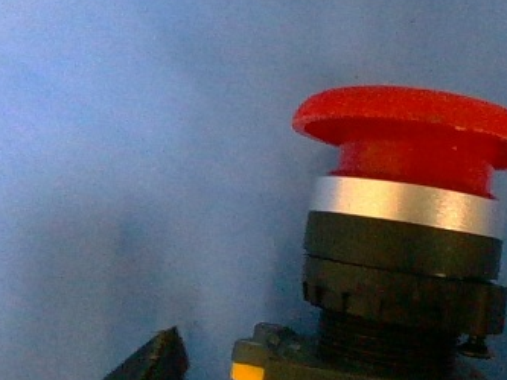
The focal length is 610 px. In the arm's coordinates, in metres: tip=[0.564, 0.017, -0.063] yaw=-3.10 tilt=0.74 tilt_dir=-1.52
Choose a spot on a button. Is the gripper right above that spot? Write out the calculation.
Button: pixel (389, 292)
Going straight down, the gripper lands at: (387, 335)
Gap right in the image ≈ -0.002 m
Gap up in the image ≈ 0.005 m
Image right, in the arm's axes = (cos(yaw), sin(yaw)) = (cos(-3.10), sin(-3.10)) = (-0.999, -0.042)
Image up, in the arm's axes = (-sin(yaw), cos(yaw)) = (0.042, -0.999)
Move = gap right × image right + gap up × image up = -0.002 × (-0.999, -0.042) + 0.005 × (0.042, -0.999) = (0.002, -0.005) m
Goal = tip + move = (0.564, 0.017) + (0.002, -0.005) = (0.566, 0.012) m
Length of the move = √(0.002² + (-0.005)²) = 0.005 m
Lined up (within 0.02 m)? 0.005 < 0.02, so yes
